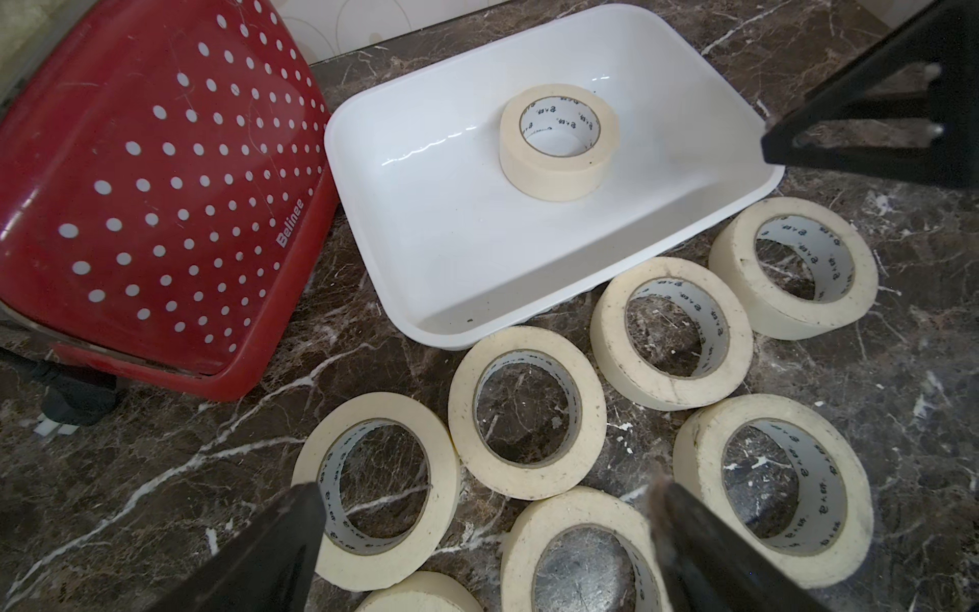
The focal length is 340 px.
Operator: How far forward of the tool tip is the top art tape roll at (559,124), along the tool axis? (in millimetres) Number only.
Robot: 360
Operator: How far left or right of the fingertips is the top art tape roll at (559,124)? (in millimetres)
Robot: 81 to the right
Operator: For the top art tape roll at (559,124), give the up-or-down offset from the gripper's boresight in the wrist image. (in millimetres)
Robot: 84 up
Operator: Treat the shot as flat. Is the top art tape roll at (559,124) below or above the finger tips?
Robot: above
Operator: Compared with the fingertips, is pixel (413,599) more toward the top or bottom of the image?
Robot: bottom
